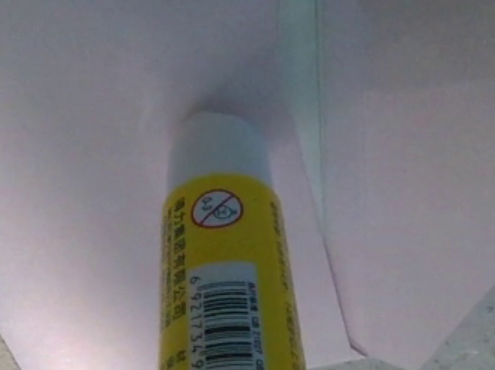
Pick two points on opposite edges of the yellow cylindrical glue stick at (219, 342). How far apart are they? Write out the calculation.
Actual size ≈ 2.2 cm
Edge pixels: (160, 346), (298, 339)
Size in pixels = √((298 − 160)² + (346 − 339)²) = 138 px
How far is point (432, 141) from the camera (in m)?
0.146
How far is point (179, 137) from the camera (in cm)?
13.2
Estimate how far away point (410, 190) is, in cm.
15.5
